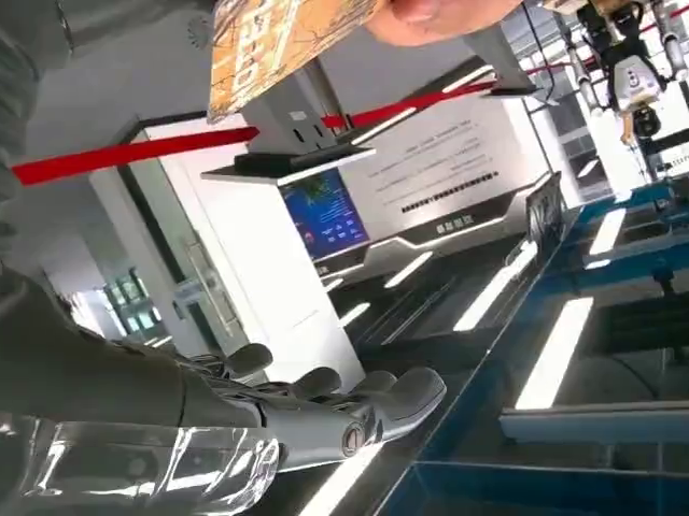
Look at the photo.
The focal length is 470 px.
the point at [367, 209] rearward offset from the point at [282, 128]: 18.2 feet.
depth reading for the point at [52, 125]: 8.9 feet.
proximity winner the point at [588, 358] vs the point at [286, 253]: The point at [588, 358].
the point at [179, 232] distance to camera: 11.1 feet.
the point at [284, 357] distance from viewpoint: 11.1 feet.
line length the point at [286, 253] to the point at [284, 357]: 2.6 feet.
